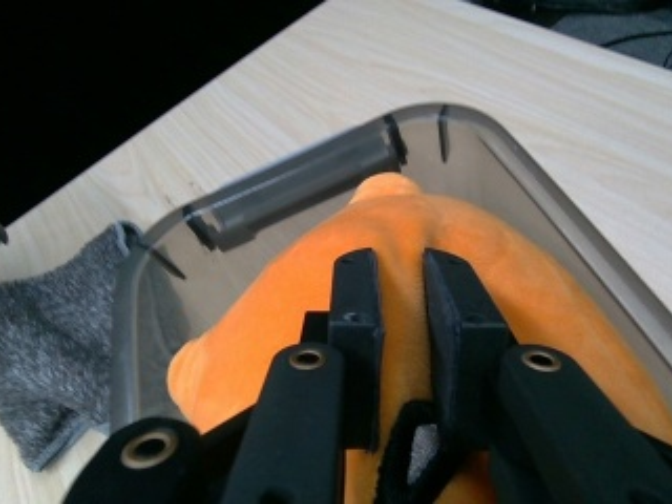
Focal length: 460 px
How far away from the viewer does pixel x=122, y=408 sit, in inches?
Approximately 5.9 inches.
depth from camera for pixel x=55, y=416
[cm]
Approximately 29.7 centimeters.
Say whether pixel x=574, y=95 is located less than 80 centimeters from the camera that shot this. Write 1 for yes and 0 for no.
1
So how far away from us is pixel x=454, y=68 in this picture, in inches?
Approximately 15.5 inches.
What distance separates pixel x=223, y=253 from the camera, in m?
Approximately 0.212 meters.
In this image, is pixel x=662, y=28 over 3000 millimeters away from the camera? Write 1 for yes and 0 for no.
0
